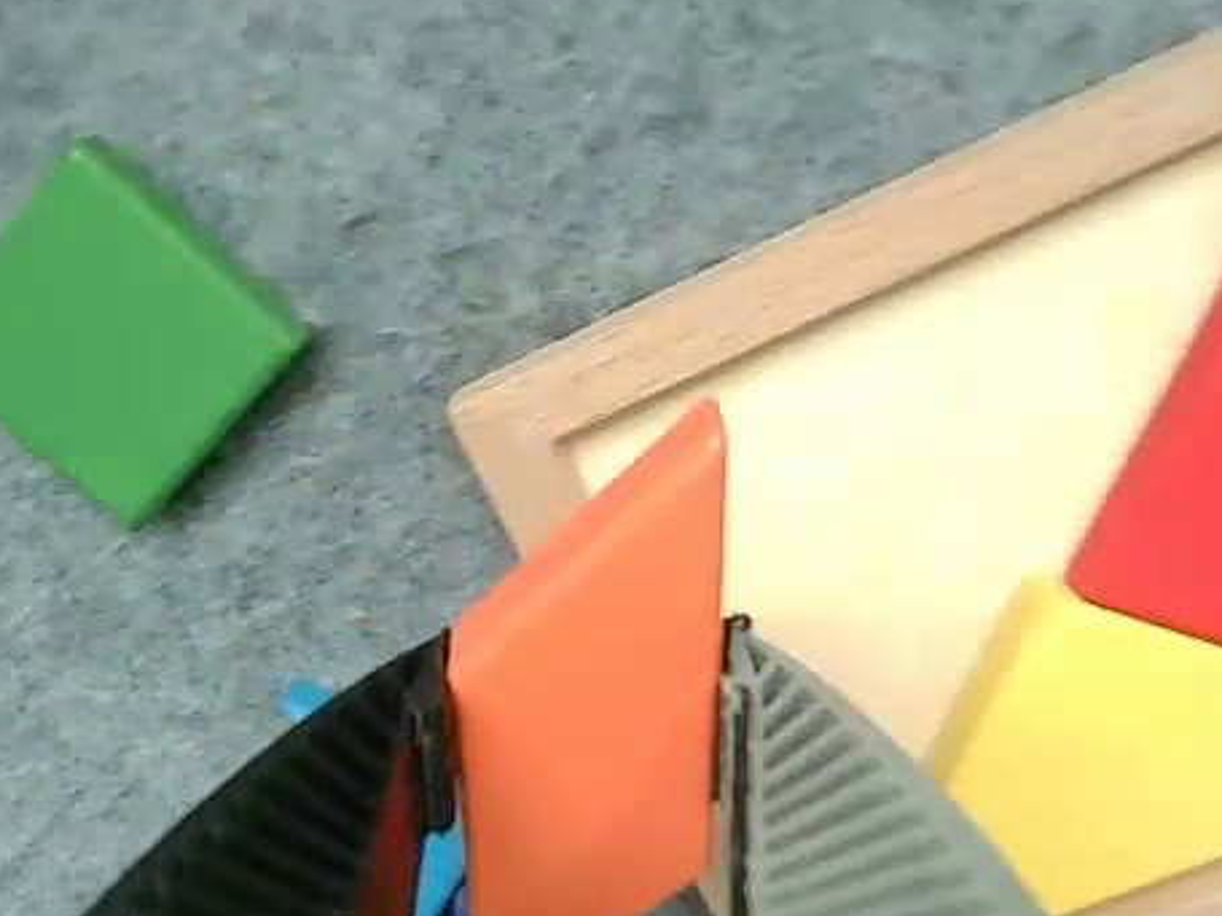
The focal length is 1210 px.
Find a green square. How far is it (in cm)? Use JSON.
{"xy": [114, 331], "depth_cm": 14.9}
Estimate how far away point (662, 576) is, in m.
0.126
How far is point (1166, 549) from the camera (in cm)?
15.3
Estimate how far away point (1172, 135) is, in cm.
13.7
